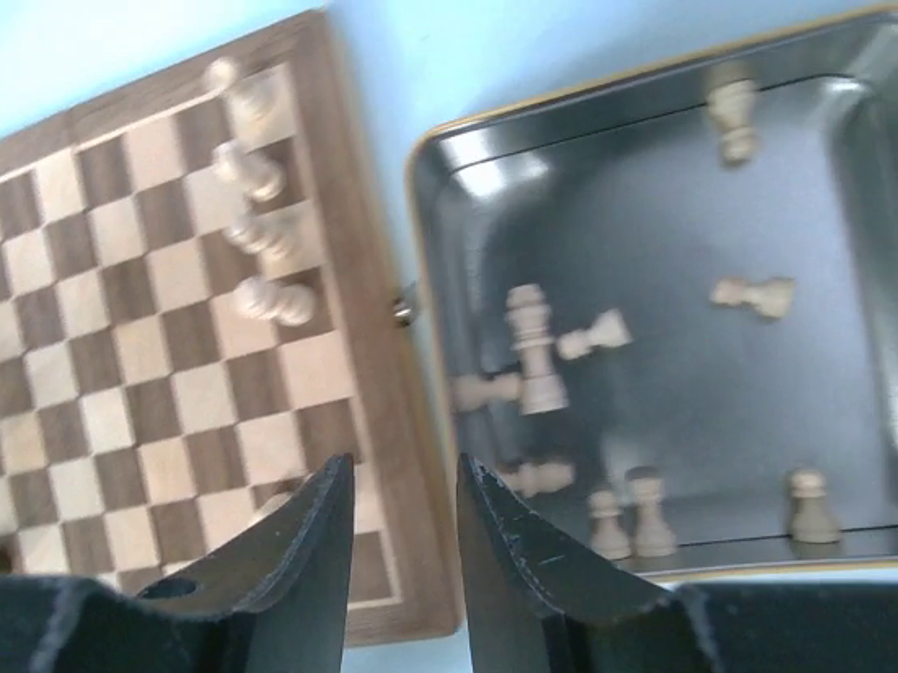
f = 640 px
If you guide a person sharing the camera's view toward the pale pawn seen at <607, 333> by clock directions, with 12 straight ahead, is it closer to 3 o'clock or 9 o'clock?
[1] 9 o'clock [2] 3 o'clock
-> 2
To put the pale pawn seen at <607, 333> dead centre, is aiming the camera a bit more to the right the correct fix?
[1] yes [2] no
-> 1
